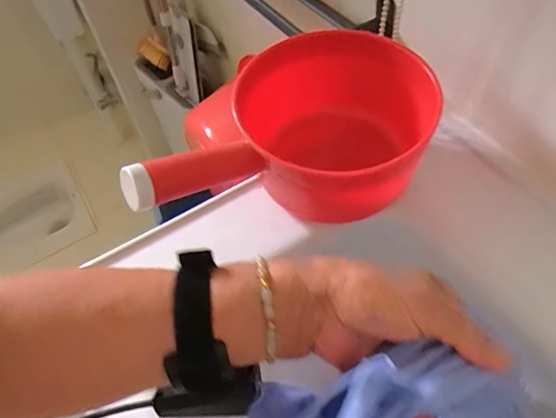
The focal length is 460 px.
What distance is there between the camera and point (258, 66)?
18.35 inches

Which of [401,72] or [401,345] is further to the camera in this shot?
[401,72]

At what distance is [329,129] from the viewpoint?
21.63 inches

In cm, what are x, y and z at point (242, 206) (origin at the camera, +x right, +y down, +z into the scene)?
(-3.8, -0.3, 49.8)

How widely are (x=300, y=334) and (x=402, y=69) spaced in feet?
1.150

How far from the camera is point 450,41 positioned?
0.476 m

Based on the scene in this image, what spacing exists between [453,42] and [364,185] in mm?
203

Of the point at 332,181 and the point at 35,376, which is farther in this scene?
the point at 332,181

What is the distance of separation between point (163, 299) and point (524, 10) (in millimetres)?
405

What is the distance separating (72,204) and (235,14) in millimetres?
945

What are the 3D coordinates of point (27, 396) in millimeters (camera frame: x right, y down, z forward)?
(-132, 99, 241)

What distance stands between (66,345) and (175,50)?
101.3 cm

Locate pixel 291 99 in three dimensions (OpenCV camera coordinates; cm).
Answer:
(1.6, -12.3, 51.6)

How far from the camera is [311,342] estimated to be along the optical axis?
274 mm

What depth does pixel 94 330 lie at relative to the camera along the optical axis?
246 millimetres

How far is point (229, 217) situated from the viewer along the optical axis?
49.8cm

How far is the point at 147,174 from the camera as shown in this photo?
34.0cm

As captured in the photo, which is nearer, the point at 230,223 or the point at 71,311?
the point at 71,311

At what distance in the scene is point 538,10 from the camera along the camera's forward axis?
16.23 inches

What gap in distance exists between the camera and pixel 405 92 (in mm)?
522

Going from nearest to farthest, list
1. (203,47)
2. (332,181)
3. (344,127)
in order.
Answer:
1. (332,181)
2. (344,127)
3. (203,47)

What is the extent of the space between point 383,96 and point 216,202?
8.99 inches

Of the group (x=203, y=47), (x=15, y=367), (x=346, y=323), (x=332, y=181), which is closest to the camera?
(x=15, y=367)
